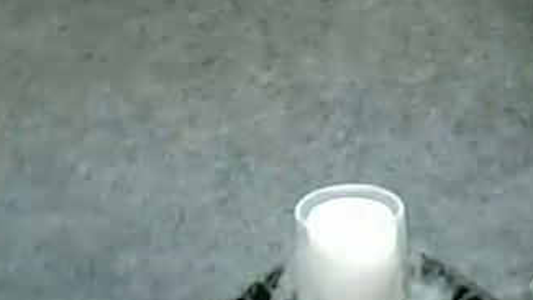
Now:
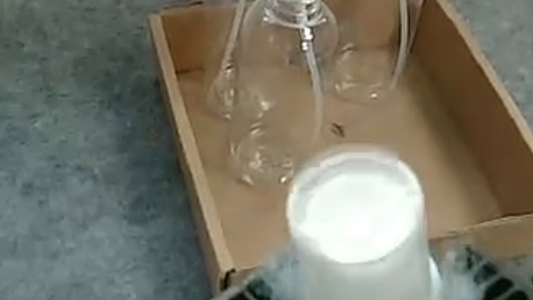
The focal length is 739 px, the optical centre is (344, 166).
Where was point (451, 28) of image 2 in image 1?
out of view
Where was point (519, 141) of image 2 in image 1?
out of view
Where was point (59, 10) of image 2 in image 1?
out of view
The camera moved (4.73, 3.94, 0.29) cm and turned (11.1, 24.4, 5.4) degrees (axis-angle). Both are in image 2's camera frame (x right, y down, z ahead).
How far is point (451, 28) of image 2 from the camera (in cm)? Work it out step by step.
Same point in image 1: out of view, so can't triangulate
Depth ≈ 38.6 cm
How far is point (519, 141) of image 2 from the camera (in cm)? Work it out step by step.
Same point in image 1: out of view, so can't triangulate
Depth ≈ 34.5 cm
